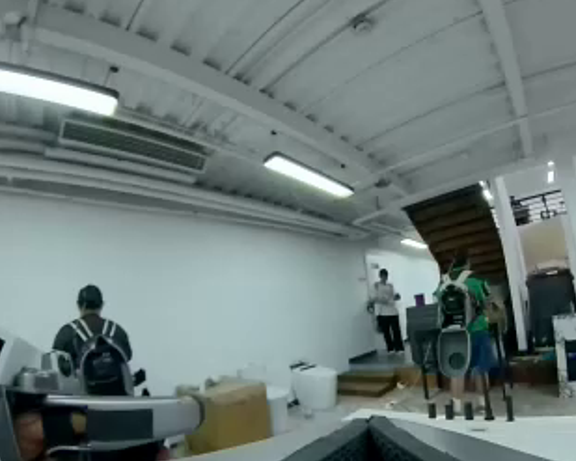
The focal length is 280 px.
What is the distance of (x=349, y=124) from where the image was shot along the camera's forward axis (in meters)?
2.684

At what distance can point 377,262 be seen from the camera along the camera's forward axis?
5688 millimetres

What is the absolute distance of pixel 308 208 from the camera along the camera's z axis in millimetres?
4720

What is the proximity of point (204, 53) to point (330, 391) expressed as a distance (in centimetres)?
365.7

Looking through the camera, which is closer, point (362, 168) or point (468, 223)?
point (362, 168)

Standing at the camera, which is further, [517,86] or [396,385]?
[396,385]

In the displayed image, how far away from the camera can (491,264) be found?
4195 millimetres

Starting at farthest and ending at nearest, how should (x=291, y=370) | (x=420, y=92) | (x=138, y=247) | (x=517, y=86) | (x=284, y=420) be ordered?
(x=291, y=370), (x=138, y=247), (x=284, y=420), (x=420, y=92), (x=517, y=86)

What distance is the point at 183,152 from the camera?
267.7cm

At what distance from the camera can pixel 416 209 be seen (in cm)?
429.8

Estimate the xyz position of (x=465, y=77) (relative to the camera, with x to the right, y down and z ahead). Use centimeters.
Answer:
(137.4, -135.2, 195.5)

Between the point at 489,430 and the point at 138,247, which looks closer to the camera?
the point at 489,430

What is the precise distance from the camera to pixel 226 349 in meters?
3.226

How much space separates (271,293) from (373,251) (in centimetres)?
278.1

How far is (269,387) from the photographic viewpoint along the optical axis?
119.20 inches

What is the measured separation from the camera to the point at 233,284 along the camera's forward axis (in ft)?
11.794

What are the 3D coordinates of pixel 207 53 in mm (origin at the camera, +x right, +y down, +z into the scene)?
(-586, -1206, 1874)

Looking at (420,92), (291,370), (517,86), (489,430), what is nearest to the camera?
(489,430)

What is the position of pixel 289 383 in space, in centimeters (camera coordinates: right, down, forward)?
(-5.3, 209.4, 357.6)

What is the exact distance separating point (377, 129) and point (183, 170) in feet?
6.487

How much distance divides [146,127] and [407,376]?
4.192 metres

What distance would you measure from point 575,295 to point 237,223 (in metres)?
4.465

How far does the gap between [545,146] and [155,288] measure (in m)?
4.769
